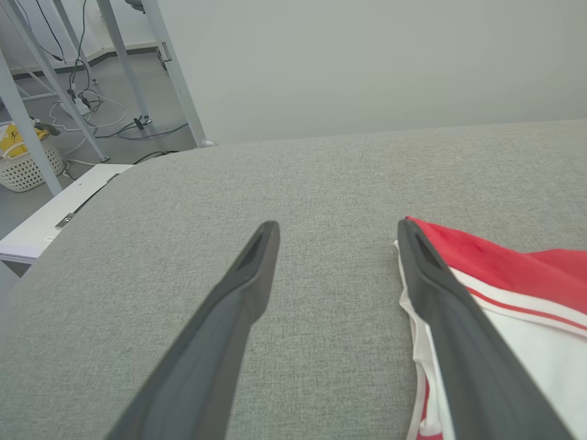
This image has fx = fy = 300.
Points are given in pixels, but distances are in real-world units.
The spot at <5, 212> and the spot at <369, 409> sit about 156.9 cm from each other.
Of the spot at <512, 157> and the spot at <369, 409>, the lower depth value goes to the spot at <369, 409>.
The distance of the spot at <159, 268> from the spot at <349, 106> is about 50.4 cm.
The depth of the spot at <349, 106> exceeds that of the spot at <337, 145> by 22.5 cm.
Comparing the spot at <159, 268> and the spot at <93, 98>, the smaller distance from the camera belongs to the spot at <159, 268>.
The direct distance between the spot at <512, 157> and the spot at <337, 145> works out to 20.9 cm.
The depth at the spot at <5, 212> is 122.6 cm.
